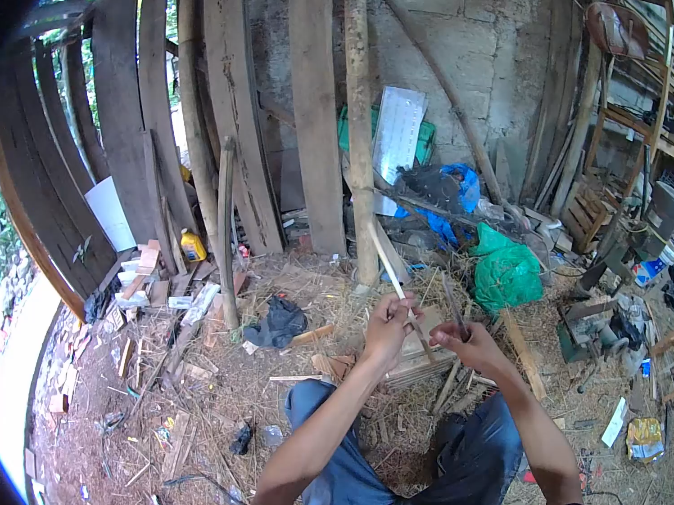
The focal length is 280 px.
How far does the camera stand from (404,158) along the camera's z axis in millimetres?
1304

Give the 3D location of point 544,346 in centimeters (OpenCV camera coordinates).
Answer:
(78.3, 36.5, 80.1)

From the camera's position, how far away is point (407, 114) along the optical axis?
49.37 inches

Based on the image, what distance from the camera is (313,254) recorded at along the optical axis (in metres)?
1.37

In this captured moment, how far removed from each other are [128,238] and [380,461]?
171.8 cm

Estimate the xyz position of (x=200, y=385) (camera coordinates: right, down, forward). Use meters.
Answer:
(-0.560, 0.510, 0.918)

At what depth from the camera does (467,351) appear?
1.167 ft

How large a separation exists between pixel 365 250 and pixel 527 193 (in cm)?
122.5

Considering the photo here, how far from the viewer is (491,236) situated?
39.54 inches

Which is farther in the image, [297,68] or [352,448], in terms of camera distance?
[297,68]

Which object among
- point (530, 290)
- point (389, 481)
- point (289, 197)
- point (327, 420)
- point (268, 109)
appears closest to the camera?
point (327, 420)

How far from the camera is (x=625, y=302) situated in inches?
30.98

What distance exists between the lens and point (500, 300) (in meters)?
0.92

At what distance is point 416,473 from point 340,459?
45.3 centimetres

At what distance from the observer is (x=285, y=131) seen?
147.2 cm

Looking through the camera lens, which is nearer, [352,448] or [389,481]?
[352,448]

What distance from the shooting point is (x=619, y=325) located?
27.19 inches

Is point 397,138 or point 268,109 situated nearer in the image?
point 268,109

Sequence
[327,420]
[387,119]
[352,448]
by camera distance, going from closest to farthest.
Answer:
1. [327,420]
2. [352,448]
3. [387,119]

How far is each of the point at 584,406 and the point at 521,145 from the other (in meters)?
1.43

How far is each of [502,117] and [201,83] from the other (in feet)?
5.47

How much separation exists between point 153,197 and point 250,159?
60.0 cm

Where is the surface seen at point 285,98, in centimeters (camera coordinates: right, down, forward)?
(-30.0, -82.3, 131.7)
